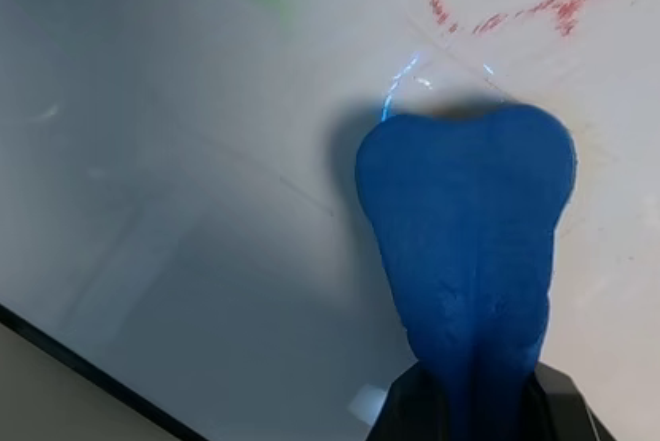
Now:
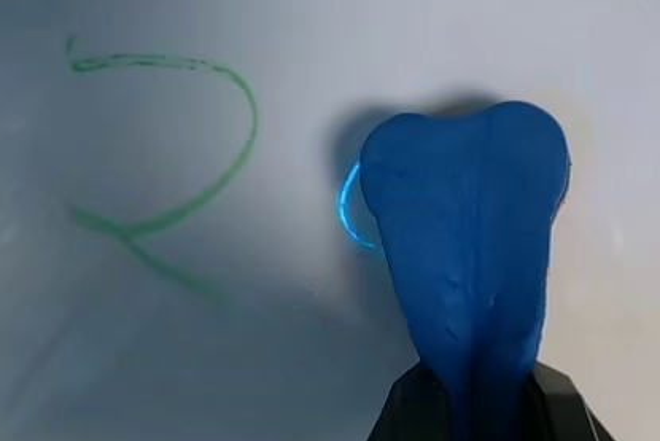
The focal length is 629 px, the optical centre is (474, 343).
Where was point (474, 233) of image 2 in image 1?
moved
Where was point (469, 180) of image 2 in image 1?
moved
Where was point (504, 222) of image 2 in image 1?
moved
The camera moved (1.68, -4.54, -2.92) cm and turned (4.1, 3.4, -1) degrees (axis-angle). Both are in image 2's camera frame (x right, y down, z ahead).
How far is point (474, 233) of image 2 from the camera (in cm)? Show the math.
In image 1: it moved, so can't triangulate
Depth by eye: about 11.4 cm
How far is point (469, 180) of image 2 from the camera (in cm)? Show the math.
In image 1: it moved, so can't triangulate
Depth by eye: about 11.3 cm
